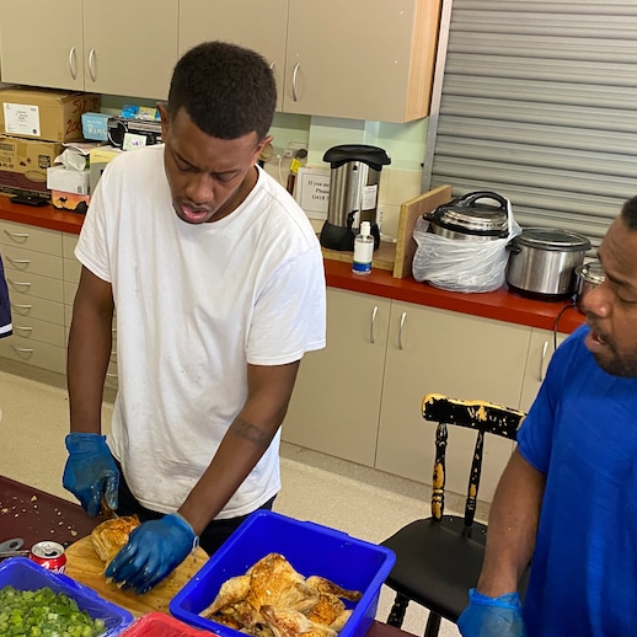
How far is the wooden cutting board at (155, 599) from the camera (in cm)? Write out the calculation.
Edges: (66, 548), (204, 564)
Real span ≈ 23.3 cm
Span in pixels = √((204 − 66)² + (564 − 548)²) = 139 px
Focal length ≈ 800 px
Depth = focal length × real span ÷ span in pixels = 800 × 23.3 ÷ 139 = 134.1 cm
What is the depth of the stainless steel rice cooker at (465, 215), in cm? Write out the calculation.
Edges: (422, 216), (508, 216)
Real span ≈ 32.0 cm
Span in pixels = 508 − 422 = 86 px
Depth = focal length × real span ÷ span in pixels = 800 × 32.0 ÷ 86 = 297.7 cm
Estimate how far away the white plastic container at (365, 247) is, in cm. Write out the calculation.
Edges: (366, 220), (362, 275)
Real span ≈ 21.6 cm
Span in pixels = √((366 − 362)² + (275 − 220)²) = 55 px
Depth = focal length × real span ÷ span in pixels = 800 × 21.6 ÷ 55 = 314.2 cm
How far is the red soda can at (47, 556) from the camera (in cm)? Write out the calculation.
Edges: (28, 556), (66, 556)
Real span ≈ 6.1 cm
Span in pixels = 66 − 28 = 38 px
Depth = focal length × real span ÷ span in pixels = 800 × 6.1 ÷ 38 = 128.4 cm
